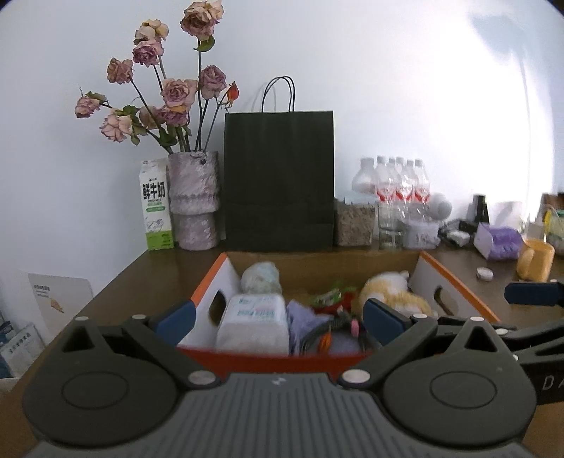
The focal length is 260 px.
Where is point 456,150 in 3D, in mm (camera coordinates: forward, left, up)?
(677, -570, 274)

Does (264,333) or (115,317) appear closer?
(264,333)

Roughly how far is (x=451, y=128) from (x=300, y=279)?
2.297 ft

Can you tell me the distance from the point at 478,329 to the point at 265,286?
31.3 cm

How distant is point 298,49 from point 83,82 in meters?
0.712

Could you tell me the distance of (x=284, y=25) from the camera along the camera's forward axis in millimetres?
569

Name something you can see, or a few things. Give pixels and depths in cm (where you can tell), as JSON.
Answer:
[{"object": "purple cloth", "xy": [306, 321], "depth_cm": 30.2}, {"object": "coiled cable", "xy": [330, 327]}, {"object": "yellow-and-white plush toy", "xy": [391, 292], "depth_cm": 30.9}, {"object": "pale ball", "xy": [261, 278], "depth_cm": 37.3}, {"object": "black paper bag", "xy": [278, 179], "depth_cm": 59.5}, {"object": "orange-rimmed cardboard box", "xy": [458, 282], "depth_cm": 28.6}]

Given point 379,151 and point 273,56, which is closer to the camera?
point 273,56

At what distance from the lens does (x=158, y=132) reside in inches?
21.21

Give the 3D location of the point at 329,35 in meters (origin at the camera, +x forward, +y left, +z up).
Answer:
(0.579, -0.142, 0.568)

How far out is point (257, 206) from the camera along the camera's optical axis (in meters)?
0.612

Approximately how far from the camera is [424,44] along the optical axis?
574 mm

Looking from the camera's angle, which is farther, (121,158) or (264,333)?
(121,158)

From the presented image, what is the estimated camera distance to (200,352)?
0.196 metres

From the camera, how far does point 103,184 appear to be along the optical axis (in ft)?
2.265

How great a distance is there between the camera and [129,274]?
499 mm

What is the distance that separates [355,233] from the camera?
639mm

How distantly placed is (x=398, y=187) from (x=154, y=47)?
2.255ft
